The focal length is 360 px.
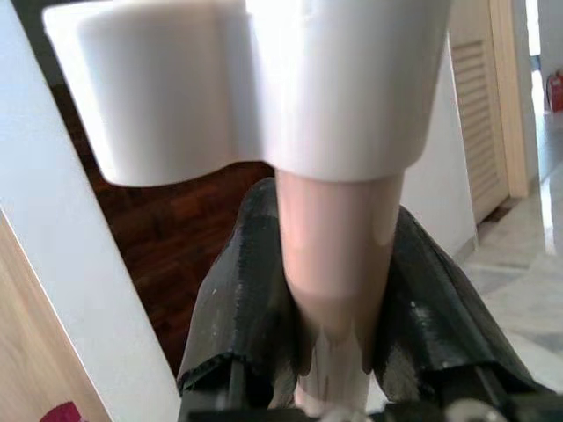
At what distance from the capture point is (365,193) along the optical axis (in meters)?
0.067

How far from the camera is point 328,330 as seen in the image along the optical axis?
6.0 cm

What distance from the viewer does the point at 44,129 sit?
2.189 feet

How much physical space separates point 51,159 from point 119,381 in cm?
49.3

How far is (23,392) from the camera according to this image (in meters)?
1.054

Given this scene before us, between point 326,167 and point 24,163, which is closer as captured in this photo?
point 326,167

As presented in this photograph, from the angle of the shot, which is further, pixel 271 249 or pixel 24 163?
pixel 24 163

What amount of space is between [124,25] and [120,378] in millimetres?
897

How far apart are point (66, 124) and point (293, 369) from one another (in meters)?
0.781

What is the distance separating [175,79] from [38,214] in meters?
0.753

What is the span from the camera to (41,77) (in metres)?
0.664

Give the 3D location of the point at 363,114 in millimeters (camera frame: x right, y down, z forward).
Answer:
(14, -15, 59)

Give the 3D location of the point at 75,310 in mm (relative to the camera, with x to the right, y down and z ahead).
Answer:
(-418, 215, 721)

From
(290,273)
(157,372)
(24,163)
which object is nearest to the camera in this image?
(290,273)

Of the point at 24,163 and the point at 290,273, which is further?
the point at 24,163

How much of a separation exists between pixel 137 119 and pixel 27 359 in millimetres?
1315

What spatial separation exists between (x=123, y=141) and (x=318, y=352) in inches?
2.04

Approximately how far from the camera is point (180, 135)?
0.211ft

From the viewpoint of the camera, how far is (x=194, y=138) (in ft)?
0.215

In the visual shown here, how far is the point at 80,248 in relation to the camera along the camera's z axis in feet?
2.352

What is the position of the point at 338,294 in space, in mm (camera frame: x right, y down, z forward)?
(9, 14, 57)

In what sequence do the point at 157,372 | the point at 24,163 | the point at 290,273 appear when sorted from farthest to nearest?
the point at 157,372 → the point at 24,163 → the point at 290,273

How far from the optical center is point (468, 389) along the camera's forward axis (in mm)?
64
